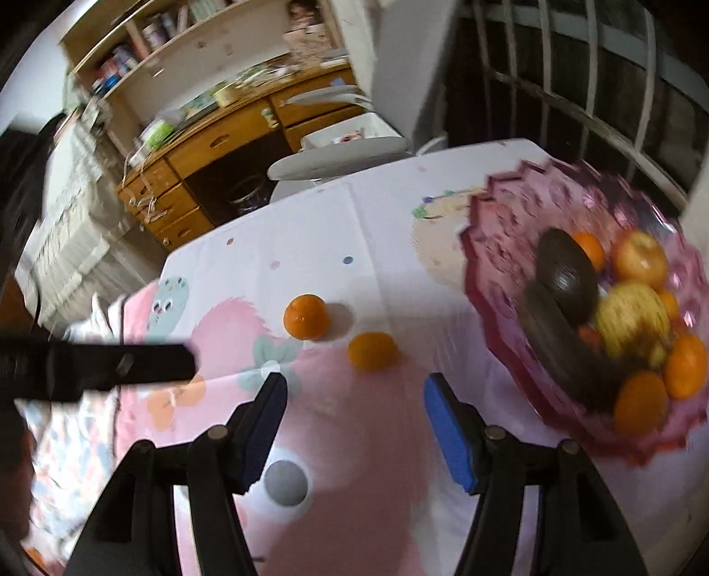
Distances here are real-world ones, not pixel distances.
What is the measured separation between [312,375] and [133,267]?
1.431 metres

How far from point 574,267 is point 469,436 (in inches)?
6.41

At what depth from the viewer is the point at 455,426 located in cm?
7.8

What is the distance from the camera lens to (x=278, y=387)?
104 millimetres

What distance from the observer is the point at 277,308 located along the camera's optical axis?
0.916 ft

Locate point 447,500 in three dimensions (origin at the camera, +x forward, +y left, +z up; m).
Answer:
(0.144, -0.065, -0.147)

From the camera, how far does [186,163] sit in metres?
0.918

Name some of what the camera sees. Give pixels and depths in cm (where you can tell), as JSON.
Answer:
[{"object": "smaller orange", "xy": [371, 350], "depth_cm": 20.0}, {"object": "pink glass bowl", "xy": [495, 247]}, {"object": "apple", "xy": [640, 261]}, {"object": "wooden drawer desk", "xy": [209, 152], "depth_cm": 92.0}, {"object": "avocado", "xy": [566, 274], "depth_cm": 15.6}]

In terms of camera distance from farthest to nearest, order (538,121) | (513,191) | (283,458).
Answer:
(538,121)
(513,191)
(283,458)

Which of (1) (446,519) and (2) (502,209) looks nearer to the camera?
(1) (446,519)

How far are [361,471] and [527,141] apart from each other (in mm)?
507

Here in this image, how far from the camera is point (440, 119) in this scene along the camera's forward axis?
501 millimetres

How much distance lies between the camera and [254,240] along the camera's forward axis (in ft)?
1.173

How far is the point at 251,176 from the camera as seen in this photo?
141.4 cm

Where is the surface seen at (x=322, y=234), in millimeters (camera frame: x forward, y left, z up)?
(324, 38, 64)

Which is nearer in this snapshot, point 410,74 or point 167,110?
point 410,74

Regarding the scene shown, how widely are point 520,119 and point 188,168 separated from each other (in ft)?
3.892

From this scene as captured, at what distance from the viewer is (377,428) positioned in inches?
7.41
